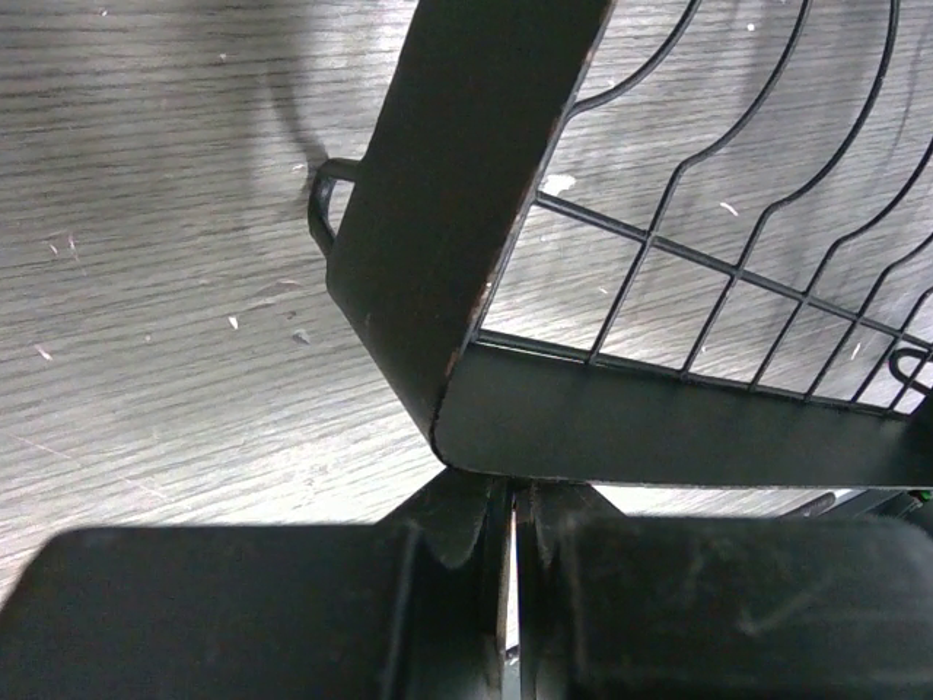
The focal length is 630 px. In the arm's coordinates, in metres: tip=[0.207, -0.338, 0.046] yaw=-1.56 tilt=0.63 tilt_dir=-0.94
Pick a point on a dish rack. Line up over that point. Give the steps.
Dish rack: pixel (554, 393)
Where the gripper would land: (454, 369)
Error right in the image ≈ 0.013 m
Error up in the image ≈ 0.005 m (measured parallel to the ground, though from here the point appears below the landing spot)
Image right, in the arm's axes = (cos(yaw), sin(yaw)) = (cos(-1.56), sin(-1.56)) = (0.011, -1.000)
Image up, in the arm's axes = (-sin(yaw), cos(yaw)) = (1.000, 0.011)
Move = error right × image right + error up × image up = 0.013 × (0.011, -1.000) + 0.005 × (1.000, 0.011) = (0.005, -0.013) m
New position = tip + move = (0.207, -0.338) + (0.005, -0.013) = (0.212, -0.351) m
Length of the move = √(0.005² + (-0.013)²) = 0.014 m
Lined up before moving (within 0.02 m)? 0.014 < 0.02, so yes
